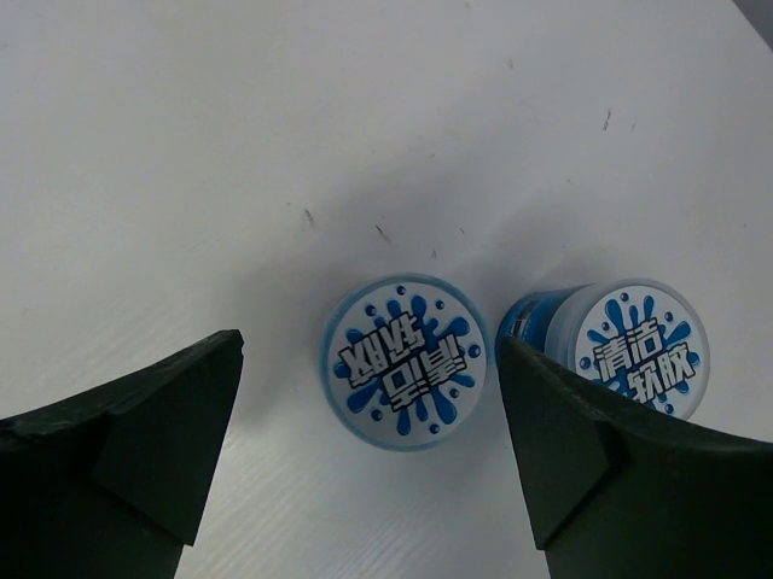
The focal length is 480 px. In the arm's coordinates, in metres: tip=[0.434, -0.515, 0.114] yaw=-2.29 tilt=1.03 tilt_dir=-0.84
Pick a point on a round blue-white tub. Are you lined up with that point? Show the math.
Round blue-white tub: pixel (406, 362)
Going straight down, the gripper lands at: (359, 347)
Offset right in the picture ≈ 0.017 m
Offset up in the picture ≈ -0.005 m
Picture right, in the arm's axes = (cos(yaw), sin(yaw)) = (cos(-2.29), sin(-2.29)) = (-0.659, -0.752)
Picture up, in the arm's axes = (-sin(yaw), cos(yaw)) = (0.752, -0.659)
Move = offset right × picture right + offset up × picture up = 0.017 × (-0.659, -0.752) + (-0.005) × (0.752, -0.659) = (-0.015, -0.009) m
Target = tip + move = (0.434, -0.515) + (-0.015, -0.009) = (0.419, -0.524) m
Length of the move = √((-0.015)² + (-0.009)²) = 0.017 m
Lined up (within 0.02 m)? 0.017 < 0.02, so yes
